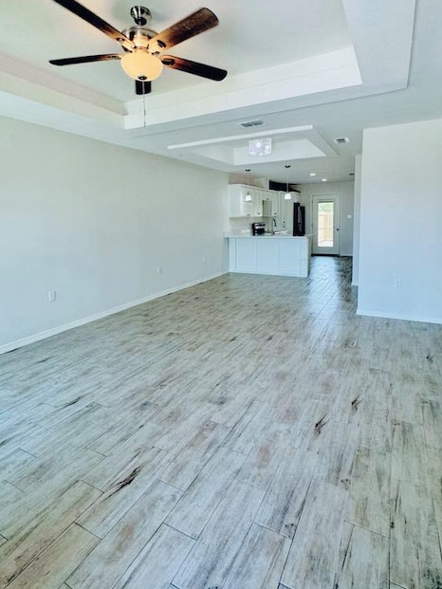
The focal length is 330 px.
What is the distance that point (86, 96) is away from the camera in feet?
10.4

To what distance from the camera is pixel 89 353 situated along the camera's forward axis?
3.48 m

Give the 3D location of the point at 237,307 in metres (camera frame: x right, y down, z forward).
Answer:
(0.25, 0.16, 5.07)

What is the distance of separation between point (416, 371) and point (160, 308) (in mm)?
3415

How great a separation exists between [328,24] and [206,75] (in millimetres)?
921

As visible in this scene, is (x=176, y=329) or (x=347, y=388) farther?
(x=176, y=329)

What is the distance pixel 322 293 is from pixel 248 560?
15.6ft

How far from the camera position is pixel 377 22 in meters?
1.66

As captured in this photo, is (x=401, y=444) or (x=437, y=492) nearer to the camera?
(x=437, y=492)

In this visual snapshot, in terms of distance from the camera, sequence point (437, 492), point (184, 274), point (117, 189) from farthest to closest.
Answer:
point (184, 274), point (117, 189), point (437, 492)

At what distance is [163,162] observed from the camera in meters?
5.40

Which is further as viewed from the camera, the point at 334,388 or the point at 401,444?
the point at 334,388

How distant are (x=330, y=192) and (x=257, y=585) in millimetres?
10670

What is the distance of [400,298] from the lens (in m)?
4.29

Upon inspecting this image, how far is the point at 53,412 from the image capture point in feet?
8.16

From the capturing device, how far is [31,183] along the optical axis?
351cm

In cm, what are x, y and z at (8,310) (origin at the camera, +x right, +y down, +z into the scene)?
(-228, 14, 353)

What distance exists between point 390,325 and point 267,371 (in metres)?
1.99

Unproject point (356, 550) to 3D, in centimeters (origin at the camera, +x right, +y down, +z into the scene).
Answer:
(55, 103, 148)

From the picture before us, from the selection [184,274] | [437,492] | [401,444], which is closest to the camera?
[437,492]

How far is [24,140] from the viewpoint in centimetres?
336

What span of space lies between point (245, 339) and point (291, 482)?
2.05m

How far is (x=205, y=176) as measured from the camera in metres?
6.59
